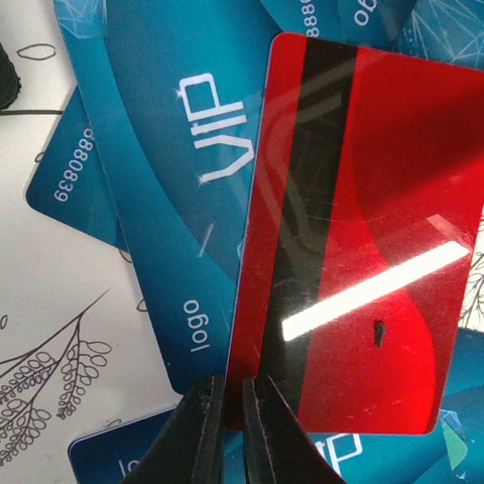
Question: To hide the red credit card at (380,123), which half of the photo should you cover, the right or left?
Answer: Right

Question: Nudging the red credit card at (380,123) so it sits further from the image's vertical centre line means moving it which way, right or left?
Answer: Right

